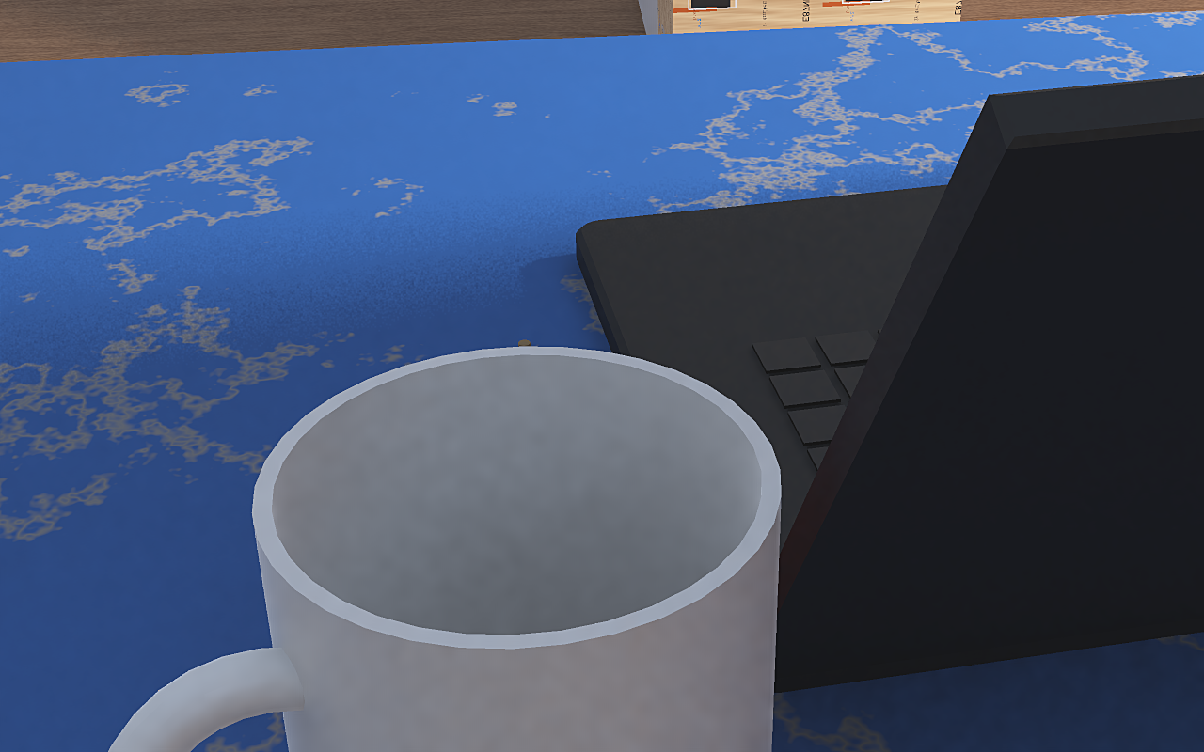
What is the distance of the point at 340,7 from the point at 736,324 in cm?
220.5

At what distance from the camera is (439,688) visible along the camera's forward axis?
0.243 meters

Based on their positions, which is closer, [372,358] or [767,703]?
[767,703]

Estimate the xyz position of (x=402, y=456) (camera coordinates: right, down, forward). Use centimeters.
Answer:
(-3.5, 1.4, 30.8)

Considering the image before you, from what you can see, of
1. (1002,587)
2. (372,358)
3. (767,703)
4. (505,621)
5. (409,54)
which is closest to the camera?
(767,703)

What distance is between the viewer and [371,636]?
24.3 centimetres

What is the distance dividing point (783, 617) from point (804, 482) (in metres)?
0.099

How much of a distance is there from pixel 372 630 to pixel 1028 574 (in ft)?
0.534

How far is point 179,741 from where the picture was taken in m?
0.254

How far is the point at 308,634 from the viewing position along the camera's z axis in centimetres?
25.3

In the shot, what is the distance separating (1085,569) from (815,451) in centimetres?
11.1

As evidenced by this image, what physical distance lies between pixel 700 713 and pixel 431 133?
0.451 metres

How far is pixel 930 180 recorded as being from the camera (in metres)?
0.629

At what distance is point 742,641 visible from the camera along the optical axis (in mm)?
261

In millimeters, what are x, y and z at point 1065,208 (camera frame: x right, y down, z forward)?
(59, -21, 221)

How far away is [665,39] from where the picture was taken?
0.760 meters

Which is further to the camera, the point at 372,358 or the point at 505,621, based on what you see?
the point at 372,358

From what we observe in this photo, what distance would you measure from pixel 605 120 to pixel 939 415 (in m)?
0.427

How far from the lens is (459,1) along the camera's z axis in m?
2.626

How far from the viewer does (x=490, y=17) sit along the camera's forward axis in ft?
8.405

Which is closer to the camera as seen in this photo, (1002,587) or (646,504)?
(646,504)

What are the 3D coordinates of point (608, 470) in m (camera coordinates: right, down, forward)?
(0.001, 0.017, 0.315)

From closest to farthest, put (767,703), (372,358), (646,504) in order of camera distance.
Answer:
1. (767,703)
2. (646,504)
3. (372,358)
